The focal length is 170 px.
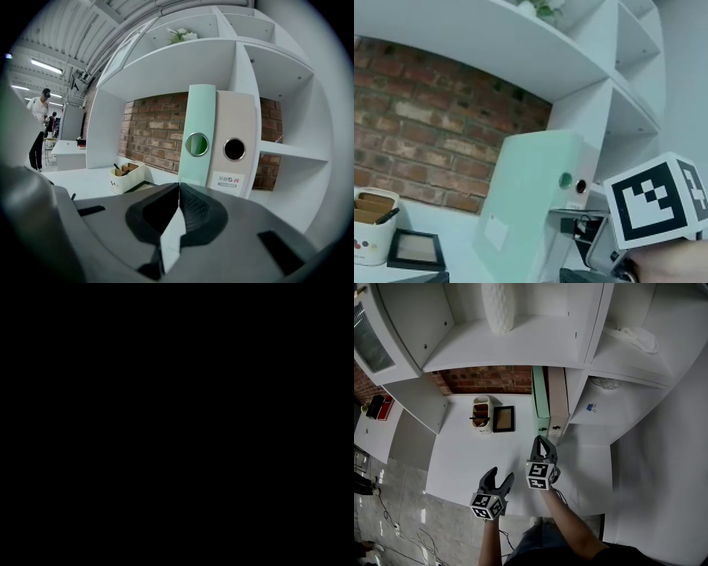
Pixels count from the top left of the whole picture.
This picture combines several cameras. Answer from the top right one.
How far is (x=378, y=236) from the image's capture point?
18.1 cm

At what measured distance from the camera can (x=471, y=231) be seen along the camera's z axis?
1.388ft

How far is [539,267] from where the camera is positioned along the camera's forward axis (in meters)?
0.253

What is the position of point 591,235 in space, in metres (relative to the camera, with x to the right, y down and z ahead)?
(0.070, 0.098, 0.166)

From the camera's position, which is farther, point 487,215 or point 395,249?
point 487,215

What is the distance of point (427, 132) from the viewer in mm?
470

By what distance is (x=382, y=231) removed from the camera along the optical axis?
19.2 centimetres

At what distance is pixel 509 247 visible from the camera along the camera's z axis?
0.294m

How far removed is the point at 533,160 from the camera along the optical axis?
34.7cm

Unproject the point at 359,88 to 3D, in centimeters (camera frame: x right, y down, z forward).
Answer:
(-50.4, -20.3, 38.2)

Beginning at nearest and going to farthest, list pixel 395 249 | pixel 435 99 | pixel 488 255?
pixel 395 249 → pixel 488 255 → pixel 435 99

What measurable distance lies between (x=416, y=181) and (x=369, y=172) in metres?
0.153

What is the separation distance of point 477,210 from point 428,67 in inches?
19.49

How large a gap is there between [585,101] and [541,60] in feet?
0.478

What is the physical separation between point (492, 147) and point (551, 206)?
342mm

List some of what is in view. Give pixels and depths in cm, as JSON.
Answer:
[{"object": "brick wall", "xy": [416, 130], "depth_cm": 45.6}, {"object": "green binder", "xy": [530, 210], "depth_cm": 29.8}]

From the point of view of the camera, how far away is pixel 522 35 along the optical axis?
1.160 feet

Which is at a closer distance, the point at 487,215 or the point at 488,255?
the point at 488,255
